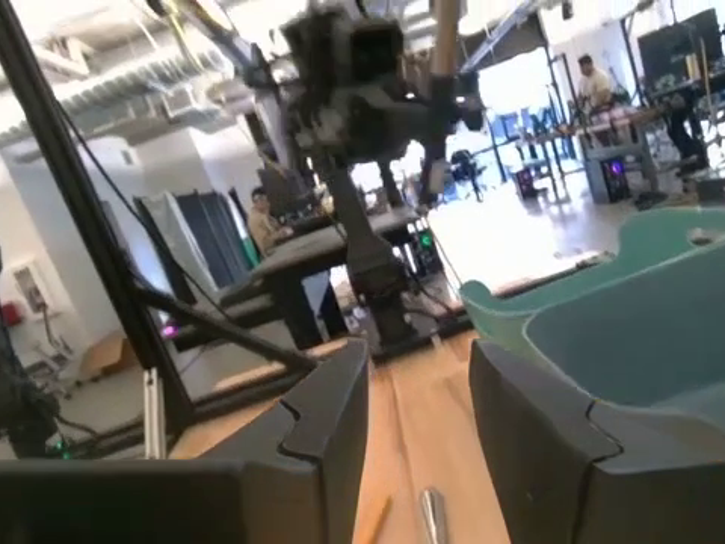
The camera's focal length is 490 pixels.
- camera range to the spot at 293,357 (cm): 76.3
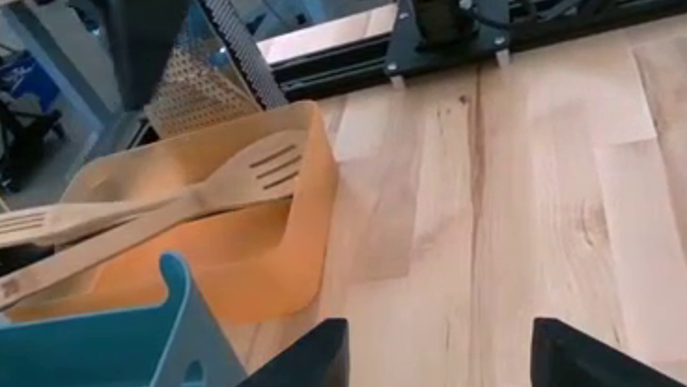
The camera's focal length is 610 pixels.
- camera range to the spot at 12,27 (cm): 273.2
